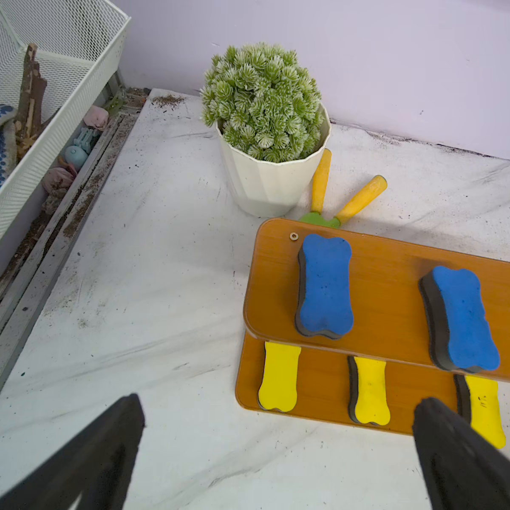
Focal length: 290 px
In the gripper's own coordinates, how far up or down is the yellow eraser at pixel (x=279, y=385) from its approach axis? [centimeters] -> down 16.0 centimetres
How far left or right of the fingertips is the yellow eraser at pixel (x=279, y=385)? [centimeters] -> left 0.3 centimetres
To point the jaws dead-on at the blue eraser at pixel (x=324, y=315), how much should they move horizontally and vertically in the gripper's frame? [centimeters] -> right 2.8 centimetres, then down 3.5 centimetres
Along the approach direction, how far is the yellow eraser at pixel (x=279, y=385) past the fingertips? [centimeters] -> 14.2 centimetres
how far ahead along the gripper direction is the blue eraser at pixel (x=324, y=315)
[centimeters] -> 9.1 centimetres
